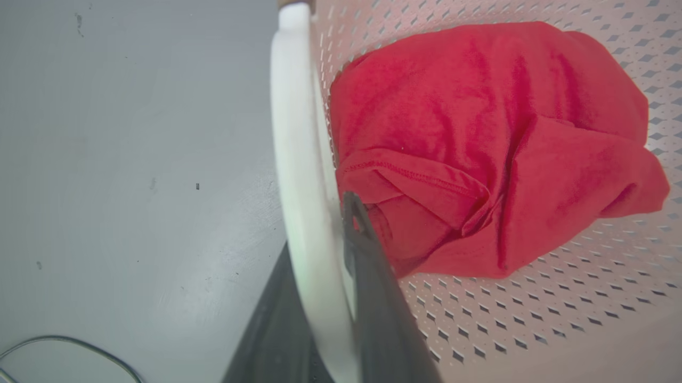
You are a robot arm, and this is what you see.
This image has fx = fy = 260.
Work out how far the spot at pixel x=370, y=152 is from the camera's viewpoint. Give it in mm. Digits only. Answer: 222
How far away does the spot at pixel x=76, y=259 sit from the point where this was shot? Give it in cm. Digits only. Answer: 40.7
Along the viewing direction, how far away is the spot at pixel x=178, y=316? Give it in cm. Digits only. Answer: 41.1
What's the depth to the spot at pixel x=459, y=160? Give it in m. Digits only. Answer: 0.238
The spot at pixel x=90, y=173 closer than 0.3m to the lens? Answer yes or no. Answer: No
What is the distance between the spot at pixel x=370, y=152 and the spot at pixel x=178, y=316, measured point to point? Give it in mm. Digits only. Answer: 420
